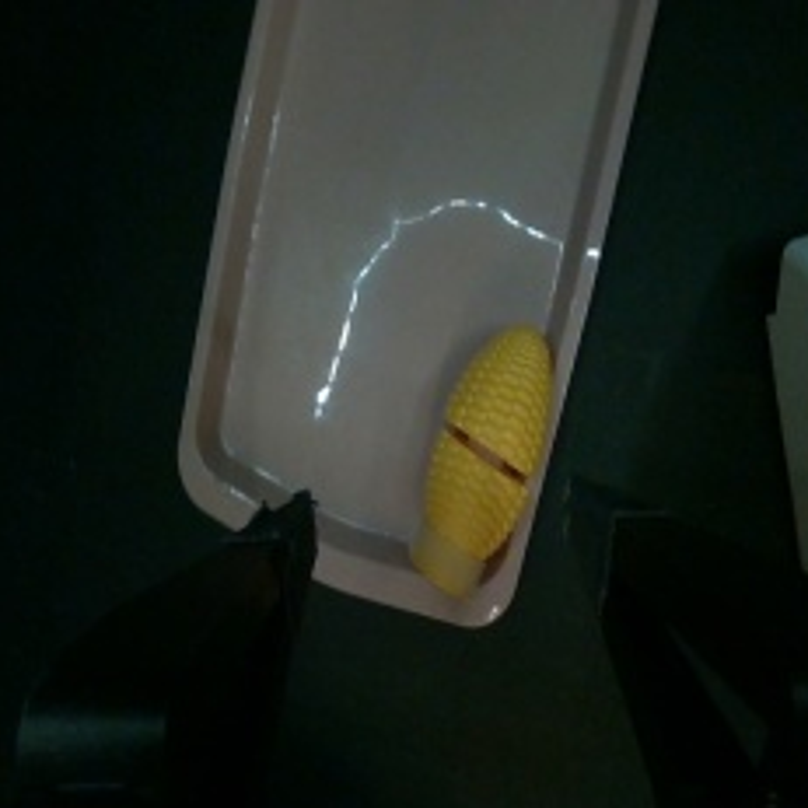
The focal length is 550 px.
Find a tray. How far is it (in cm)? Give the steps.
Pixel: (407, 183)
Edge pixels: (214, 237), (583, 318)
Span in pixels = sqrt((583 - 214)^2 + (318 - 237)^2) = 378 px
Actual span: about 14.4 cm
Depth = focal length * actual span / span in pixels = 550 * 14.4 / 378 = 21.0 cm
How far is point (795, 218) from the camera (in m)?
0.20
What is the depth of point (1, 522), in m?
0.26
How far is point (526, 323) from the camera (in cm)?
21.0
